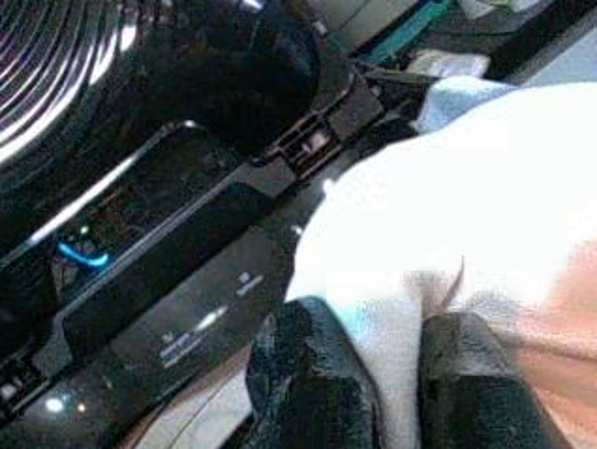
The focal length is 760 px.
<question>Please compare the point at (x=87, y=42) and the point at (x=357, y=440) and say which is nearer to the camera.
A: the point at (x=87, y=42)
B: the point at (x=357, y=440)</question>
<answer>B: the point at (x=357, y=440)</answer>
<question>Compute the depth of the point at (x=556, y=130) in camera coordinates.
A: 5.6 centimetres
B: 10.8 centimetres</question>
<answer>B: 10.8 centimetres</answer>
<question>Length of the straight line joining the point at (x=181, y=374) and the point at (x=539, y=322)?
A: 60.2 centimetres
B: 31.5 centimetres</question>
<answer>A: 60.2 centimetres</answer>
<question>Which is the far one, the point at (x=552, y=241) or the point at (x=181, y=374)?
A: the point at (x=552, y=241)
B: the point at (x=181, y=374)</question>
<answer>B: the point at (x=181, y=374)</answer>
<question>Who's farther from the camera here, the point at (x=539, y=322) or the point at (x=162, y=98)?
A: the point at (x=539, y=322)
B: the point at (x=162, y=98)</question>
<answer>B: the point at (x=162, y=98)</answer>
